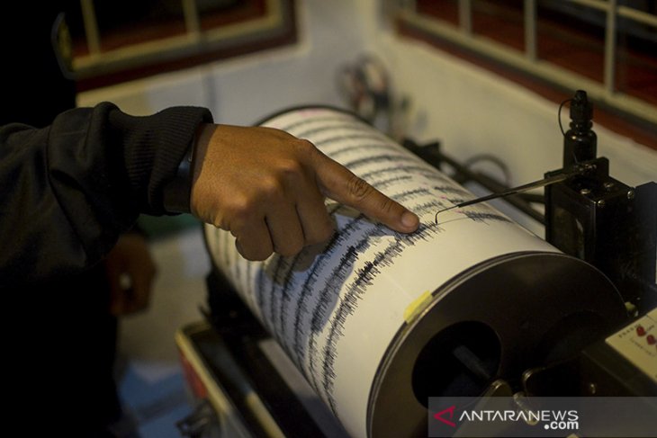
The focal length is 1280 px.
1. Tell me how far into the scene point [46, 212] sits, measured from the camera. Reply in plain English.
From the viewpoint of this photo, point [46, 212] is 88.9 centimetres away.
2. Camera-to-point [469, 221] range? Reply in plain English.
Looking through the camera, point [469, 221] is about 89.8 centimetres away.
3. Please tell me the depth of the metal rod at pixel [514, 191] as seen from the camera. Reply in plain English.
The depth at the metal rod at pixel [514, 191] is 91.3 centimetres.
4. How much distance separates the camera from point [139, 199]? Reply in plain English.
From where the picture was taken, point [139, 199] is about 90.2 centimetres away.
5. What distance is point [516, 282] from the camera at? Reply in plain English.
The distance between the camera and point [516, 282] comes out to 86.1 centimetres.
